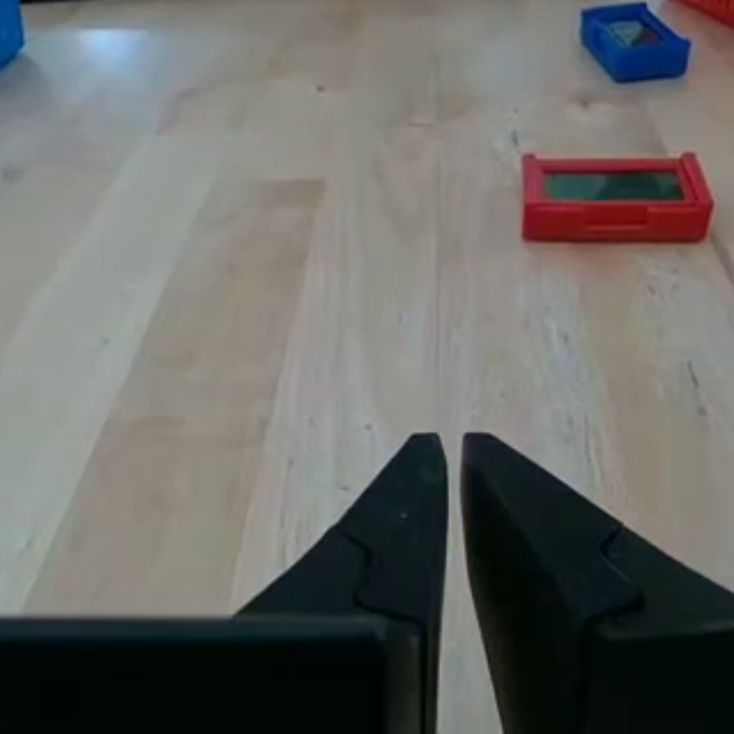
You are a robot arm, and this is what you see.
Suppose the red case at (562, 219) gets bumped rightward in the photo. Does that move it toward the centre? no
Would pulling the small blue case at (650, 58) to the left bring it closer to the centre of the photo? yes
